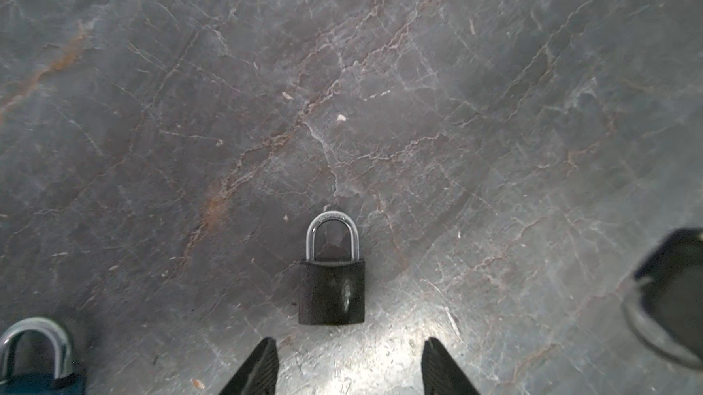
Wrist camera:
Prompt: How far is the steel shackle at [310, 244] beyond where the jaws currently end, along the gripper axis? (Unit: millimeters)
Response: 52 mm in the pointing direction.

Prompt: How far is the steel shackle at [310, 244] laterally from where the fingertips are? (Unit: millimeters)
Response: Around 18 mm to the left.

